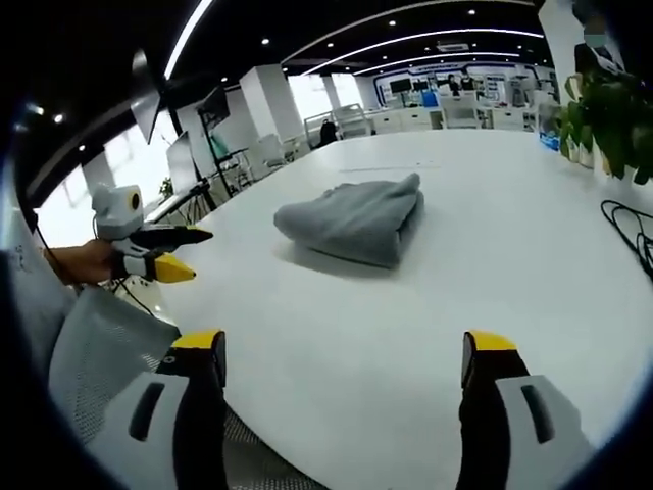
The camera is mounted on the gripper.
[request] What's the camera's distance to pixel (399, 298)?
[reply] 0.205 metres
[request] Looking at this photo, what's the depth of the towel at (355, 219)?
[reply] 0.258 metres
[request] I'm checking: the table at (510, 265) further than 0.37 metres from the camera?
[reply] nope
